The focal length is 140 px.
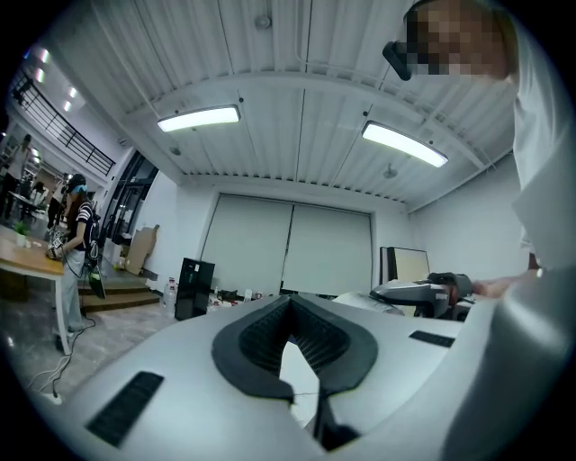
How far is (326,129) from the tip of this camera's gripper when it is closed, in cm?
205.3

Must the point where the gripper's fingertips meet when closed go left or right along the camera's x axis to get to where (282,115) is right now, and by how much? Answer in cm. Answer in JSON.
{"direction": "left", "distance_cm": 9.1}

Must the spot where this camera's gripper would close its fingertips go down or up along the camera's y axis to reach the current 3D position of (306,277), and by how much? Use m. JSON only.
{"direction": "down", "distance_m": 0.928}

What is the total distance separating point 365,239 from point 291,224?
1.75 m

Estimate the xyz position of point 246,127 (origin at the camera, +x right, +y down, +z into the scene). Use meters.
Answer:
(-0.612, -1.476, 1.642)

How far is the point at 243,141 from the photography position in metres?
1.92

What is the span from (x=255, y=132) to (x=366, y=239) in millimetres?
3048

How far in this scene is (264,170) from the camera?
8.579 ft

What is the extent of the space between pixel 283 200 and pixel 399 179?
8.038ft

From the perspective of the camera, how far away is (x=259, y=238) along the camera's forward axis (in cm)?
285.4

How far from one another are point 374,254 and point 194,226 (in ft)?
13.18

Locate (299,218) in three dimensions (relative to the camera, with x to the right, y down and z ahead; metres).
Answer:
(0.233, -0.252, 2.986)

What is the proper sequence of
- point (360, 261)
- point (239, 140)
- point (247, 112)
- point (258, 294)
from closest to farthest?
point (247, 112)
point (239, 140)
point (258, 294)
point (360, 261)

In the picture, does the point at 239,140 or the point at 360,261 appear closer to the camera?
the point at 239,140

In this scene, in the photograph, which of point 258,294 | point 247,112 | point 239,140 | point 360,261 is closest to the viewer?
point 247,112

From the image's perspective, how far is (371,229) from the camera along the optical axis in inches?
113.89

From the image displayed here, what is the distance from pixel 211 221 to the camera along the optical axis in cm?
292.4

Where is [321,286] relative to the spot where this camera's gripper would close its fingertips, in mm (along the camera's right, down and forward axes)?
(668, 1118, 2516)

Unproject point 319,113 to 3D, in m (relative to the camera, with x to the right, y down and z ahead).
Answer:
(0.378, -1.408, 1.335)

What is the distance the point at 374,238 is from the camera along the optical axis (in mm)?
2723

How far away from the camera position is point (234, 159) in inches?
93.28

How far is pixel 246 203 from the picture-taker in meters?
3.06

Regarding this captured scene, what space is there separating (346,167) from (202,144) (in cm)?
259.2

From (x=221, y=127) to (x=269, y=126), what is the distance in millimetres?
746

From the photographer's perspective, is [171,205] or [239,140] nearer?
[239,140]

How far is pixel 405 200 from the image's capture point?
2668mm

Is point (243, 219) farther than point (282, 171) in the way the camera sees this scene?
Yes
